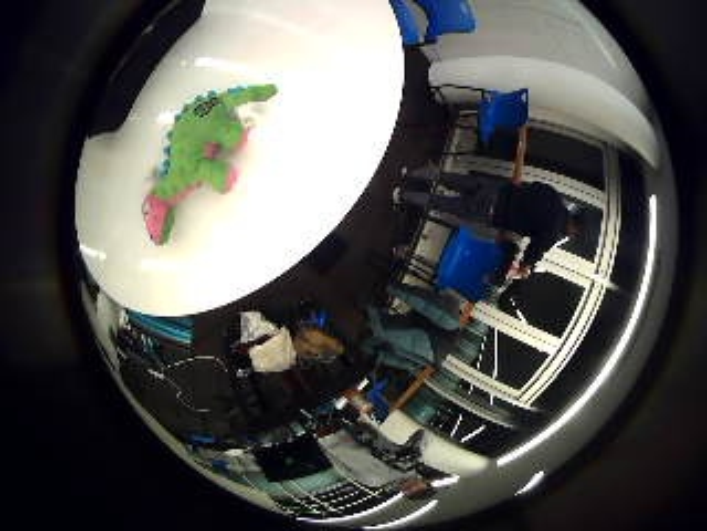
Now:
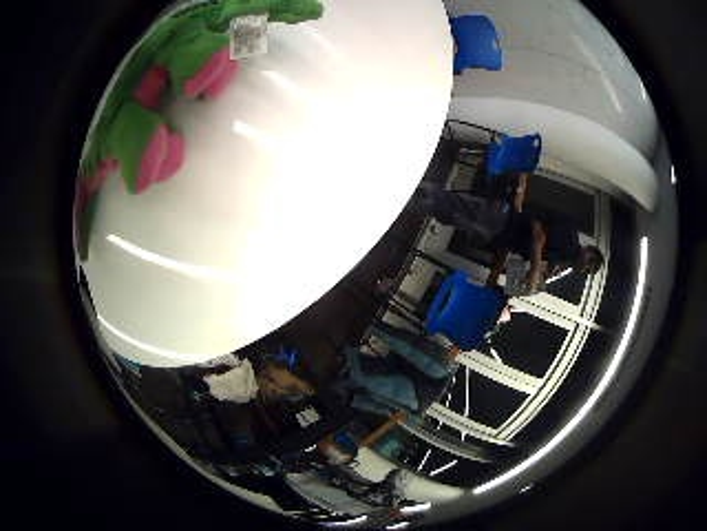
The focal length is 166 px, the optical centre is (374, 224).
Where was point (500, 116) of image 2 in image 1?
[486, 74]
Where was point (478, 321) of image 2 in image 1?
[480, 272]
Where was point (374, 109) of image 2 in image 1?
[331, 120]
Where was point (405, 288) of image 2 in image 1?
[422, 253]
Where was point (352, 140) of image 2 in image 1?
[320, 144]
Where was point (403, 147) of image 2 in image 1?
[360, 136]
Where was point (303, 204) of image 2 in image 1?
[300, 186]
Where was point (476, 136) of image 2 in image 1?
[469, 95]
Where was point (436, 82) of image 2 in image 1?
[383, 75]
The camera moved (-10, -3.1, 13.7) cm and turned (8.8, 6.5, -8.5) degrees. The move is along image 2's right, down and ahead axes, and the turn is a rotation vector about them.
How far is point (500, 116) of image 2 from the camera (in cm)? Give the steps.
In image 1: (486, 74)
Lens distortion: too large to triangulate
Depth ≈ 119.1 cm
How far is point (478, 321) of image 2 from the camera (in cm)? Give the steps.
In image 1: (480, 272)
Lens distortion: too large to triangulate
Depth ≈ 84.8 cm
